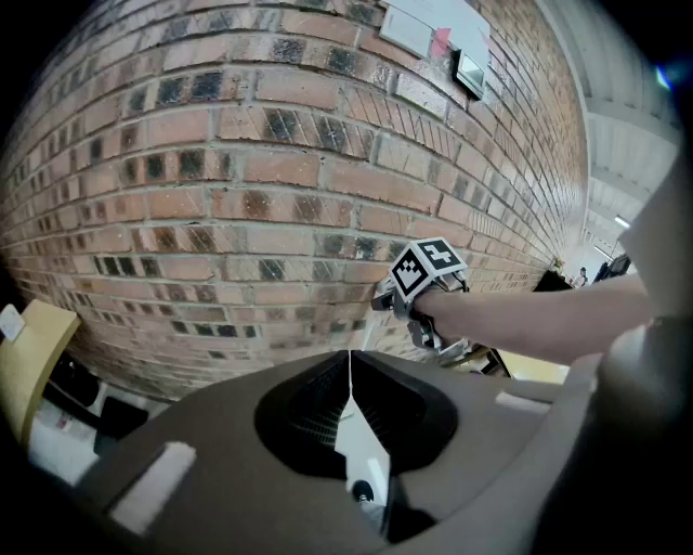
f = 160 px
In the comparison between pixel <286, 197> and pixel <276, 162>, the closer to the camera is pixel <276, 162>.
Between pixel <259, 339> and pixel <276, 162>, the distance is 41cm.
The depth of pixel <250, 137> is 17cm.
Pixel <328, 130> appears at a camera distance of 19cm.
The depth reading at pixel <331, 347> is 50cm.
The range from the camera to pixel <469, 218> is 36cm.
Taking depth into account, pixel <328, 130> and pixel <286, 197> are 12cm apart.
